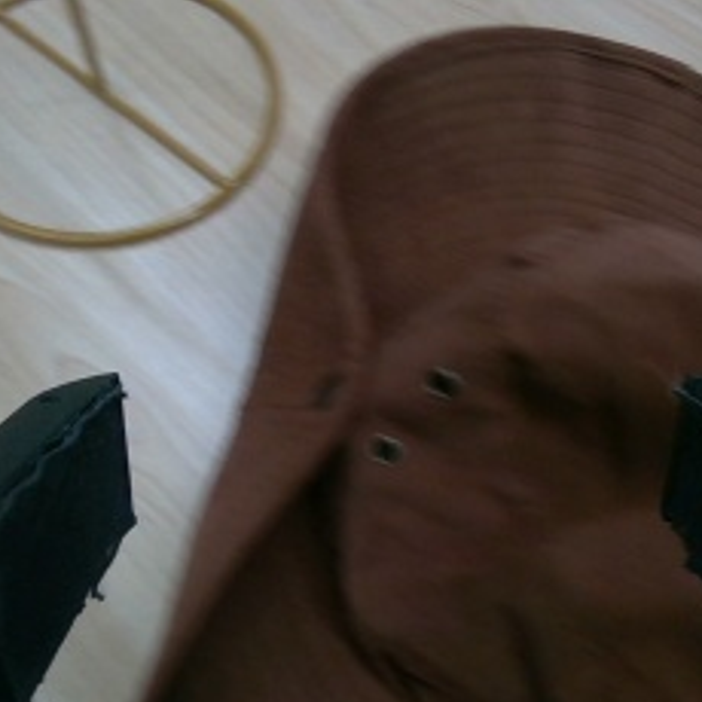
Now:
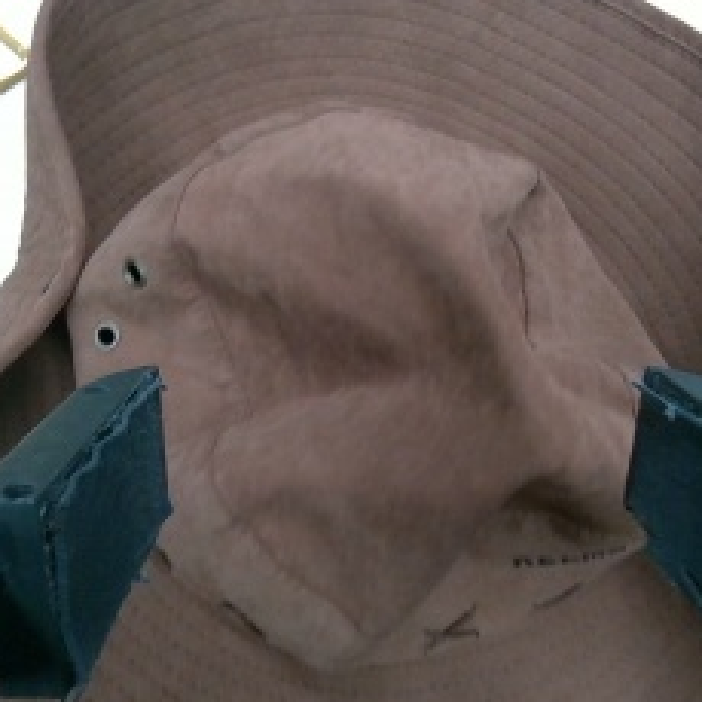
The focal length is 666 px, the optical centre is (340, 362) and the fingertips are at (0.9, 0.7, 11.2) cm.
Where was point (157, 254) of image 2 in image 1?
[472, 363]
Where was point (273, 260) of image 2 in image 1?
[622, 367]
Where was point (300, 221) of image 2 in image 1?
[653, 326]
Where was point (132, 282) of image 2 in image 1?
[439, 394]
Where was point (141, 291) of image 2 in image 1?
[446, 404]
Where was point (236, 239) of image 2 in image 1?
[573, 345]
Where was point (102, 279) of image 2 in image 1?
[399, 391]
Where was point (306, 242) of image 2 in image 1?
[663, 348]
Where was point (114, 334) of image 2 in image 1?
[395, 449]
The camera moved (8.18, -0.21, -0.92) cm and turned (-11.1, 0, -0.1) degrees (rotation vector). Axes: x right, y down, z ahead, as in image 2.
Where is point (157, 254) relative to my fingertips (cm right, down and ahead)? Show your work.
Same point in image 1: (472, 363)
Lens distortion: small
Corrected for the turn = (472, 363) rotated by (11.1, 0, 0.1) degrees = (475, 233)
Parallax in x = 475 - 157 = 318 px
Pixels from centre = 475 - 340 = 135 px
Depth = (focal length * move right - pixels from centre * move ahead) / parallax = (666 * 8.18 - 135 * (-0.92)) / 318 = (5447.88 - (-124.2)) / 318 = 5572.08 / 318 = 17.5 cm
Right of the camera = (x - centre x) * depth / focal length = (157 - 340) * 17.5 / 666 = -4.8 cm
Down from the camera = (y - centre y) * depth / focal length = (254 - 362) * 17.5 / 666 = -2.8 cm
From the fingertips = (right, down, depth) - fingertips = (-4.8, -2.8, 17.5) - (0.9, 0.7, 11.2) = (-5.7, -3.5, 6.3) cm
Between the fingers? no
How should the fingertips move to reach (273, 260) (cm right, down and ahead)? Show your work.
Same point in image 1: (622, 367)
Lens distortion: small
Corrected for the turn = (622, 367) rotated by (11.1, 0, 0.1) degrees = (627, 237)
Parallax in x = 627 - 273 = 354 px
Pixels from centre = 627 - 340 = 287 px
Depth = (focal length * move right - pixels from centre * move ahead) / parallax = (666 * 8.18 - 287 * (-0.92)) / 354 = (5447.88 - (-264.04)) / 354 = 5711.92 / 354 = 16.1 cm
Right of the camera = (x - centre x) * depth / focal length = (273 - 340) * 16.1 / 666 = -1.6 cm
Down from the camera = (y - centre y) * depth / focal length = (260 - 362) * 16.1 / 666 = -2.5 cm
From the fingertips = (right, down, depth) - fingertips = (-1.6, -2.5, 16.1) - (0.9, 0.7, 11.2) = (-2.5, -3.2, 4.9) cm
Between the fingers? no
